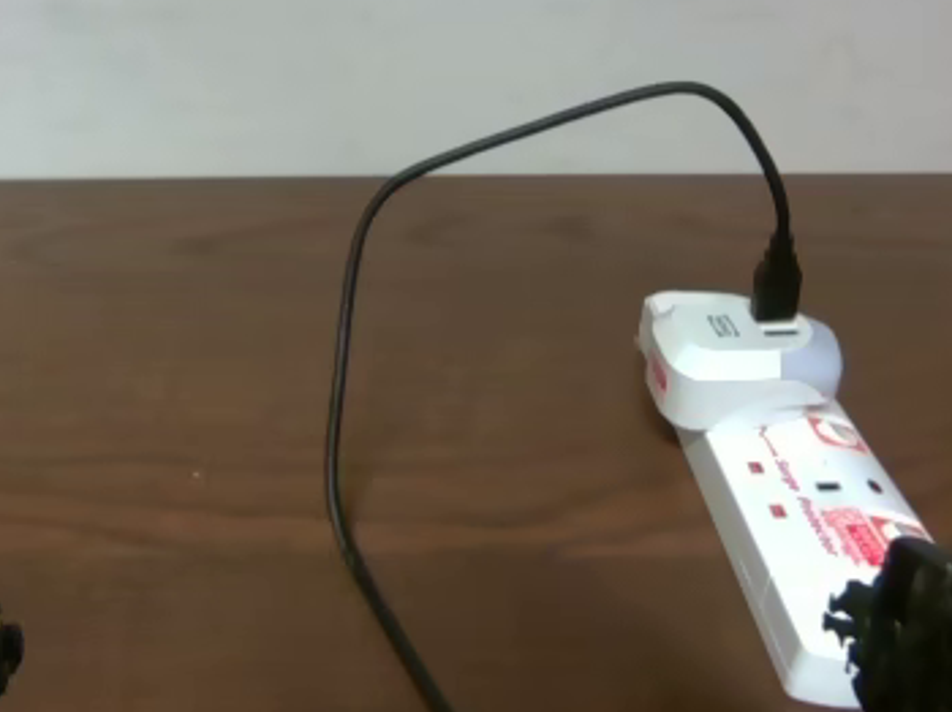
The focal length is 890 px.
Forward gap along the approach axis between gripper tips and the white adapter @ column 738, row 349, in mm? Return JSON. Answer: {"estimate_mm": 225}
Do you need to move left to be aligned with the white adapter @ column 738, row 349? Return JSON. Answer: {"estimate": false}
